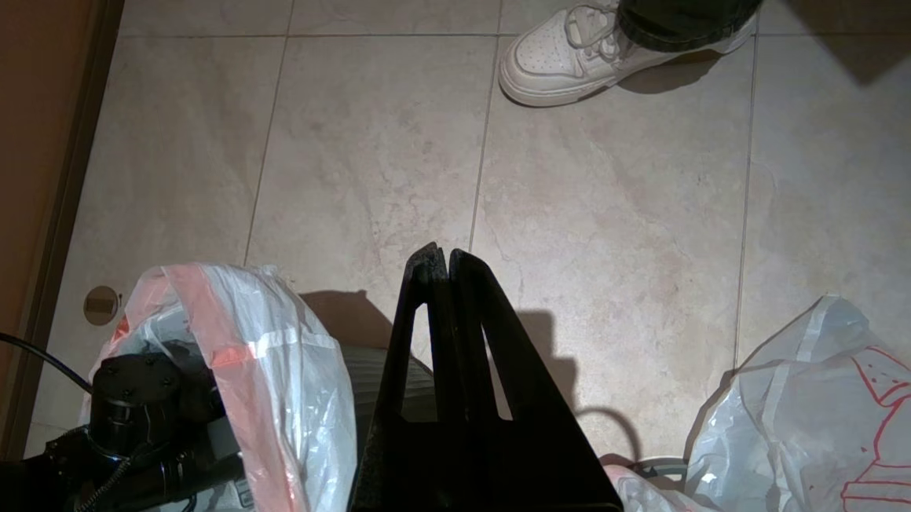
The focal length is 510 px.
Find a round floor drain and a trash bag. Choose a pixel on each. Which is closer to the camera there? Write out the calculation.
Round floor drain: at (103, 297), depth ~ 74.6 cm
Trash bag: at (217, 307), depth ~ 28.7 cm
Compare the depths: 28.7 < 74.6
Answer: trash bag
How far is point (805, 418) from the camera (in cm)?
43.8
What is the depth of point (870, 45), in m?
0.546
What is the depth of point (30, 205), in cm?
71.6
